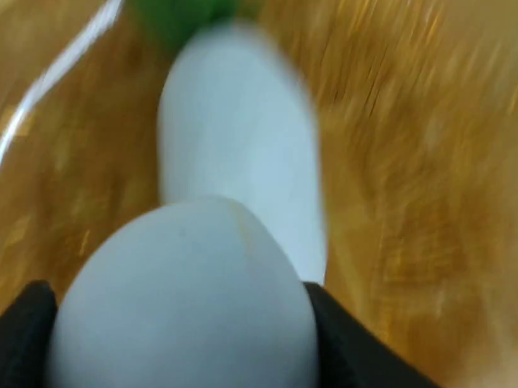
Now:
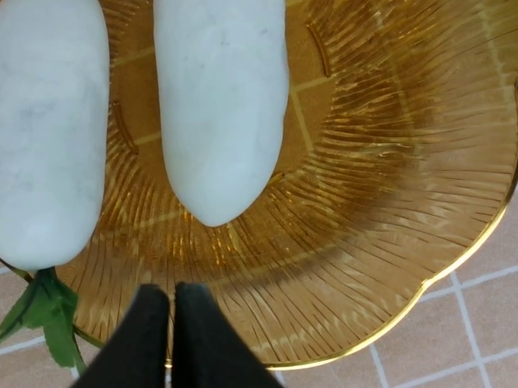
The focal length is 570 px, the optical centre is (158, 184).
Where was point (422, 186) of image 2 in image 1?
[494, 353]
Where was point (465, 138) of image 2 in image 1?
out of view
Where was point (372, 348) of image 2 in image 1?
out of view
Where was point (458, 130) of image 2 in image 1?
out of view
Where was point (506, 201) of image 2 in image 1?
out of view
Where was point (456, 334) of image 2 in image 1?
out of view
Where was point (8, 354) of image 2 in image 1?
out of view
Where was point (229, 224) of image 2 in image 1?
out of view
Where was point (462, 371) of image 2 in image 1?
out of view
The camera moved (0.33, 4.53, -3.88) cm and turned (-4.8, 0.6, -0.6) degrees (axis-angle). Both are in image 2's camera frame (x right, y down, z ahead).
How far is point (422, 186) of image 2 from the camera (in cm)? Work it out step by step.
In image 1: (494, 353)
Lens distortion: small
Corrected for the turn = (494, 353) rotated by (4.8, -0.6, 0.6) degrees = (478, 305)
Shift in y = 305 - 186 = 119 px
Pixels from centre = 305 - 184 = 121 px
Depth = (focal length * move down - pixels from centre * move ahead) / shift = (570 * 4.53 - 121 * (-3.88)) / 119 = (2582.1 - (-469.48)) / 119 = 3051.58 / 119 = 25.6 cm
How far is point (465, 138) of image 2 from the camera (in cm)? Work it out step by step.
In image 1: out of view, so can't triangulate
Depth ≈ 24.6 cm
